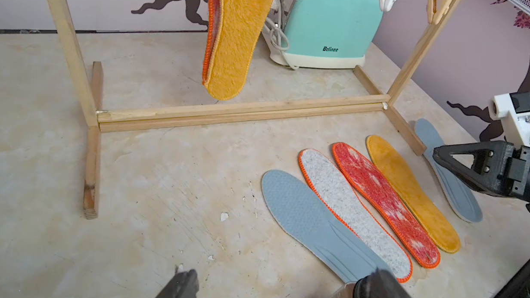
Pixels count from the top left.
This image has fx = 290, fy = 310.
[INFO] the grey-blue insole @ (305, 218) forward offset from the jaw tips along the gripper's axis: 26.6 cm
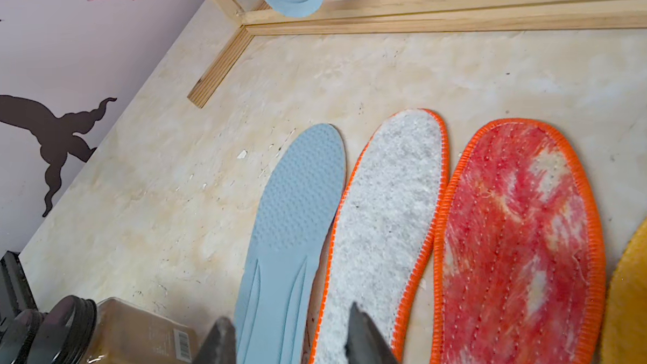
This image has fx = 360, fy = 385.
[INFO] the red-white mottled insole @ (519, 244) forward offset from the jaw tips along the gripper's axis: 8.2 cm
